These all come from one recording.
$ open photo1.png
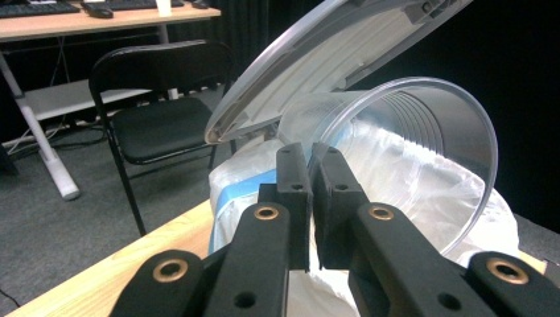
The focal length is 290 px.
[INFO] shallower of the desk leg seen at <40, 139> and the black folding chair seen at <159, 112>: black folding chair
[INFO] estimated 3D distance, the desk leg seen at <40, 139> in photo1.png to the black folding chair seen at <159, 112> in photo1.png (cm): 76.7
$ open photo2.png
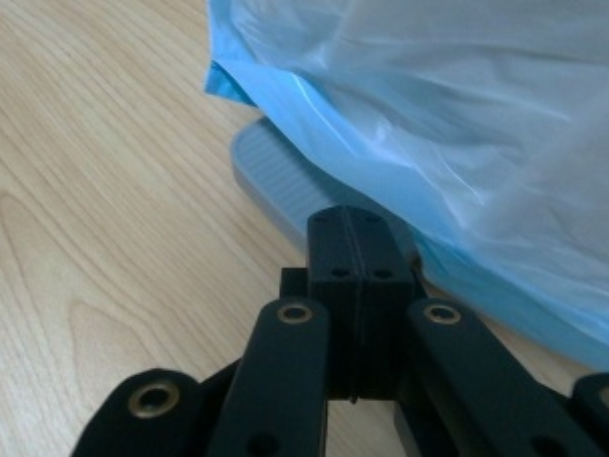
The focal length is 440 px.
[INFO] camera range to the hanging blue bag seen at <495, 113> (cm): 7.9
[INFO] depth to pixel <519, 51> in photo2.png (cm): 6.9
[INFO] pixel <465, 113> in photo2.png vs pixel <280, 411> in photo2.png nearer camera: pixel <280, 411> in photo2.png
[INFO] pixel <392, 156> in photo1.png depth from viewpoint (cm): 19.7
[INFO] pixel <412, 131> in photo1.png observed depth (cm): 19.4
